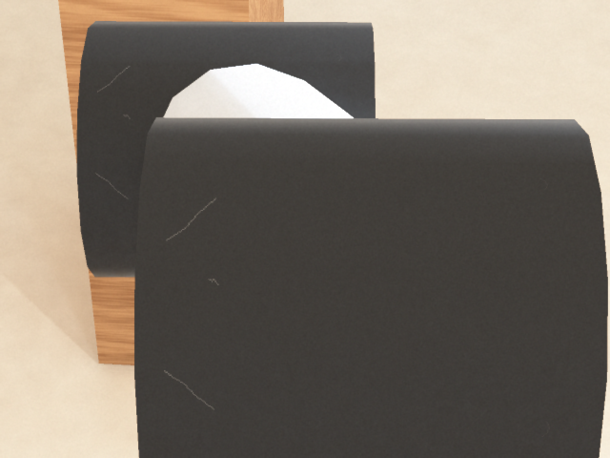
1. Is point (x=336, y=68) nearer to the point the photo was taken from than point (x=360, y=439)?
No
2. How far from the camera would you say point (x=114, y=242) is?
45.4 cm
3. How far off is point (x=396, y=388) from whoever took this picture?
28.0 cm
